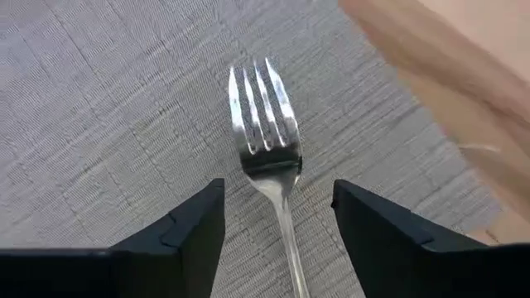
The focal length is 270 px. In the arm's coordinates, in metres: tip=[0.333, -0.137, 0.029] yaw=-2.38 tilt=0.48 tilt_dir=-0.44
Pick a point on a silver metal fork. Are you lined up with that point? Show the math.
Silver metal fork: pixel (274, 161)
Going straight down, the gripper lands at: (293, 192)
Error right in the image ≈ -0.007 m
Error up in the image ≈ 0.014 m
Image right, in the arm's axes = (cos(yaw), sin(yaw)) = (cos(-2.38), sin(-2.38)) = (-0.724, -0.690)
Image up, in the arm's axes = (-sin(yaw), cos(yaw)) = (0.690, -0.724)
Move = error right * image right + error up * image up = -0.007 * (-0.724, -0.690) + 0.014 * (0.690, -0.724) = (0.015, -0.005) m
Goal = tip + move = (0.333, -0.137) + (0.015, -0.005) = (0.348, -0.142) m
Length of the move = sqrt(0.015^2 + (-0.005)^2) = 0.016 m
Lined up (within 0.02 m)? 0.016 < 0.02, so yes
